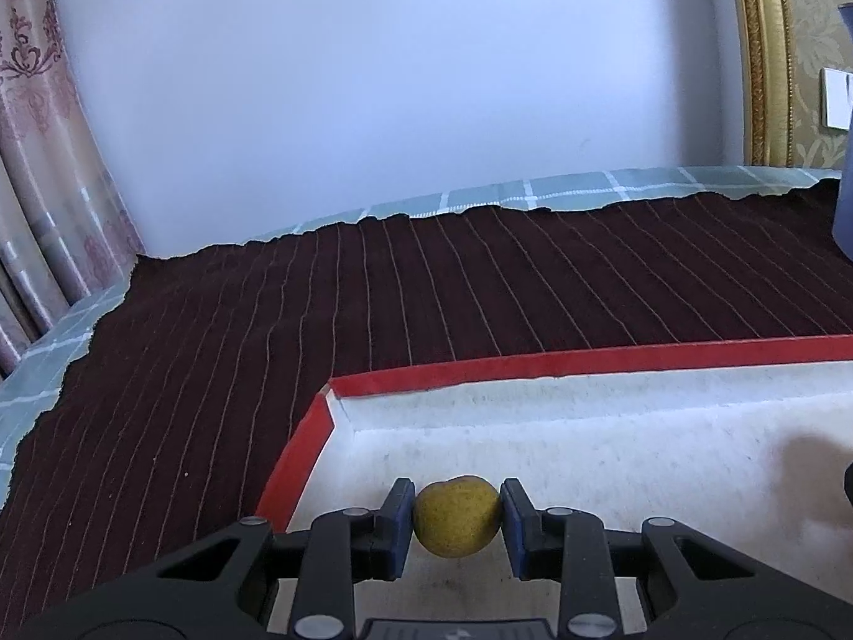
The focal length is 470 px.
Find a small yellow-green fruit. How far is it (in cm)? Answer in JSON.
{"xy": [459, 513], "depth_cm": 13.1}
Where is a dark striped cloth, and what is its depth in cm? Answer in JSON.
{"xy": [162, 440], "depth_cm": 25.1}
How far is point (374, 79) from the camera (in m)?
0.601
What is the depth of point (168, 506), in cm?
20.9
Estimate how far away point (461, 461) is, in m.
0.197
